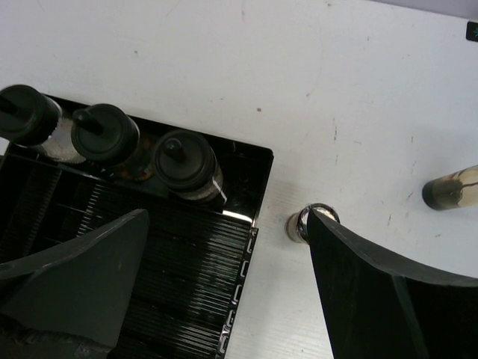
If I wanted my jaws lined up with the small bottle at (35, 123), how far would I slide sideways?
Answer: Left 20.6 centimetres
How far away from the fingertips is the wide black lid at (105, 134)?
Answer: 20.3 centimetres
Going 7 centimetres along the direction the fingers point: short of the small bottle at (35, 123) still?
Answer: Yes
